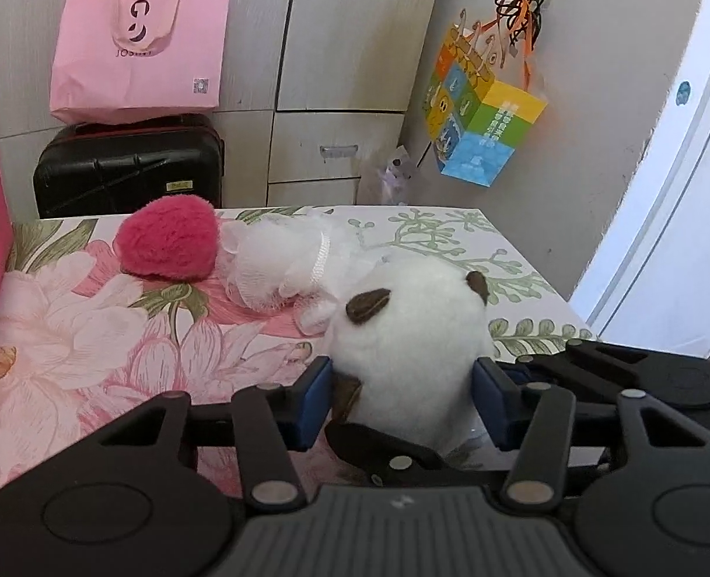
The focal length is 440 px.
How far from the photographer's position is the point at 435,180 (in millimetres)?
992

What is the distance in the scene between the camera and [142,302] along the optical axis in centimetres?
22.7

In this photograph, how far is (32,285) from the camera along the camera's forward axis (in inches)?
8.41

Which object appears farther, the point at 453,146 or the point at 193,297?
the point at 453,146

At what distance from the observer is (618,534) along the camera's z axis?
4.6 cm

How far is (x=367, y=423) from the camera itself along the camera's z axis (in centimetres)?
14.9

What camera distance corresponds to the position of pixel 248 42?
0.78m

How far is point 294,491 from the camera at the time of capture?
0.06 meters

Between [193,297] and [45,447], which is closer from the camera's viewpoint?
[45,447]

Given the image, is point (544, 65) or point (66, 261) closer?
point (66, 261)

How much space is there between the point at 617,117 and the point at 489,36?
0.29 m

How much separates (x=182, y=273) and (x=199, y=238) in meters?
0.02

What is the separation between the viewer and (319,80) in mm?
908

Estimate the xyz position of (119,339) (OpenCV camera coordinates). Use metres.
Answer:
(-0.124, 0.028, 0.204)

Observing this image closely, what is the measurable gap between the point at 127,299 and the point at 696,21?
675 millimetres

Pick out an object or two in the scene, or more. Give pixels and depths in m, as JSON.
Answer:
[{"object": "round white plush toy", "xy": [411, 336], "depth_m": 0.149}, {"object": "floral-covered table", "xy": [73, 348], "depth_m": 0.192}, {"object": "colourful hanging bag", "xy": [479, 115], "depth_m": 0.632}, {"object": "pink tote bag", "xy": [141, 44], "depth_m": 0.596}, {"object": "red fuzzy plush", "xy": [170, 247], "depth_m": 0.231}, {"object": "black suitcase", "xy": [129, 167], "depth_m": 0.638}]

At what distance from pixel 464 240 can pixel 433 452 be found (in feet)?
0.80

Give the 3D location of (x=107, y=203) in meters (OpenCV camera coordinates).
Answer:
(-0.432, -0.138, 0.655)
